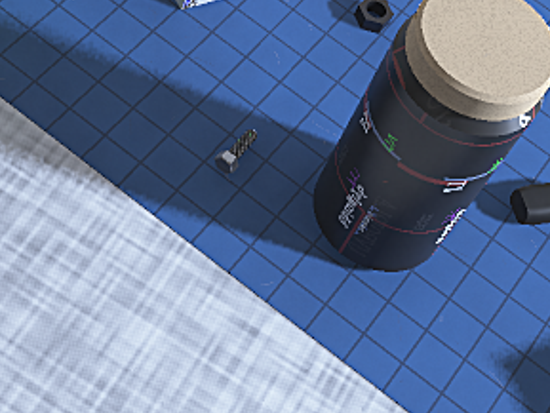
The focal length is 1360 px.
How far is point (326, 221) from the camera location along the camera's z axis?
1.965 feet

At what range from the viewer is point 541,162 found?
665 mm

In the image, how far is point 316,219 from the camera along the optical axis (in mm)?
607

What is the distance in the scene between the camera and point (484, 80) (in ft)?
1.631

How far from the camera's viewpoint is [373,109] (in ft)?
1.763

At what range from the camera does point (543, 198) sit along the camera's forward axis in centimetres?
63.7

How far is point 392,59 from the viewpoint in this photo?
51.8cm

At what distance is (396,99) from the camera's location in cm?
51.9
